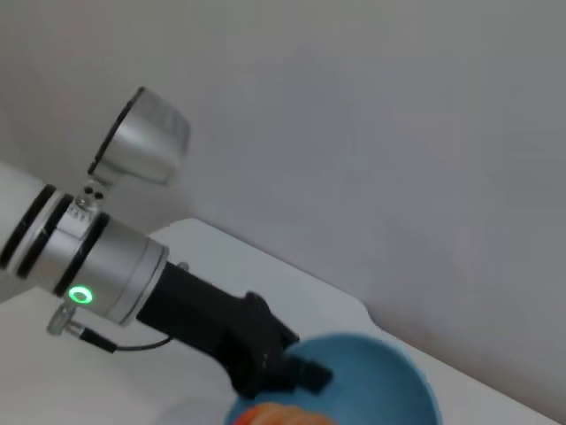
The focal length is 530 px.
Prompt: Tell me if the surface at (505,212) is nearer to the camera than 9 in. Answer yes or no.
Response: no

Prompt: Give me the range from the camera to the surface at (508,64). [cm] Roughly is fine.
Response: 36 cm.

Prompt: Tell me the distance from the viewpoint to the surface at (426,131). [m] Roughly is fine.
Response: Somewhere near 0.44 m.

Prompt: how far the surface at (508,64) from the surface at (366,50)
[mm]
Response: Somewhere around 124 mm.

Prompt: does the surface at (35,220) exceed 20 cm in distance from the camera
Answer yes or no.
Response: yes

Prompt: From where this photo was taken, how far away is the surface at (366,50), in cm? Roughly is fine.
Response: Looks like 45 cm.

